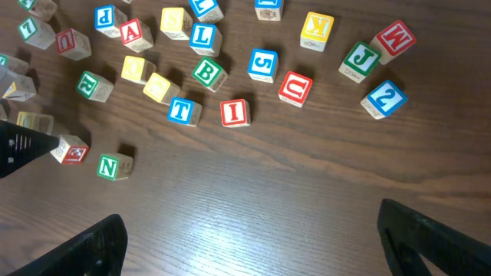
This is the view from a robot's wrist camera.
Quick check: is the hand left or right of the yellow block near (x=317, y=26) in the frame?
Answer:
left
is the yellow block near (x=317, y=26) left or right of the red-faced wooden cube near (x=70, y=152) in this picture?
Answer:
right
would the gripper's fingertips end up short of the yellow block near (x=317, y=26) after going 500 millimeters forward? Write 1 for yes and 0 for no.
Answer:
0
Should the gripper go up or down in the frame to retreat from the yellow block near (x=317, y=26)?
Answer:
down
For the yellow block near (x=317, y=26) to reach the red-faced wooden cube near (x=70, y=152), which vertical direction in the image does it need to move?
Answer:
down
